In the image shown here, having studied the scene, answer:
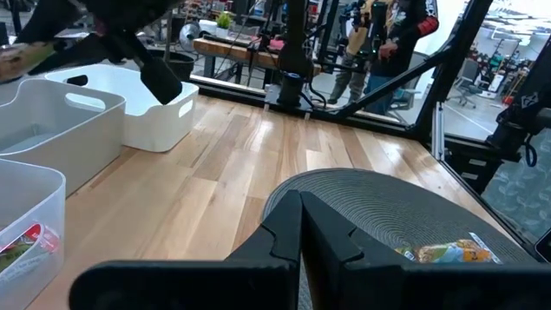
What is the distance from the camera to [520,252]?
0.369 metres

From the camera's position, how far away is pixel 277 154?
1.710 feet

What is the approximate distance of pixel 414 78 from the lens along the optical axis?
0.721 meters

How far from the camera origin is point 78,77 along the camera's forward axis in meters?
0.469

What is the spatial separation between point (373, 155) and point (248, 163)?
0.967ft

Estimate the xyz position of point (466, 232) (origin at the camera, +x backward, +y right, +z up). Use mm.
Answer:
(-393, 272, -110)

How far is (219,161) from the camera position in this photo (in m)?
0.454

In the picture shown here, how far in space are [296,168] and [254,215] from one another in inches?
6.30

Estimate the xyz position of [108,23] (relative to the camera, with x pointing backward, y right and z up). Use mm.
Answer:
(-240, -143, 113)

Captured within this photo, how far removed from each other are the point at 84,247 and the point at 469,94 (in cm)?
405.6

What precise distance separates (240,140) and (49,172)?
33.5cm

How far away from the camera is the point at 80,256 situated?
25.1 cm

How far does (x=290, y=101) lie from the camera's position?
2.409 feet

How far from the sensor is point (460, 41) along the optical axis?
64.6 centimetres

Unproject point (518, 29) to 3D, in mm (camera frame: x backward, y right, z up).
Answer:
(-3176, 2786, 1443)

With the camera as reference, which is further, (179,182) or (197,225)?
(179,182)

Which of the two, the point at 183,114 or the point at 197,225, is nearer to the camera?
the point at 197,225

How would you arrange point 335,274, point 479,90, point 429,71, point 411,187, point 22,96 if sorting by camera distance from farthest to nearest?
1. point 479,90
2. point 429,71
3. point 411,187
4. point 22,96
5. point 335,274

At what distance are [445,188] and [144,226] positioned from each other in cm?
52.2

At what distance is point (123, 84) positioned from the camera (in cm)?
52.0

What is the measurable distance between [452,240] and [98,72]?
63.7cm

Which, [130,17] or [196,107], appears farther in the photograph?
[196,107]

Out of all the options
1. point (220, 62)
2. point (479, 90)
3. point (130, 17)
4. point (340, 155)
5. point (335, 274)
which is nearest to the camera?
point (335, 274)
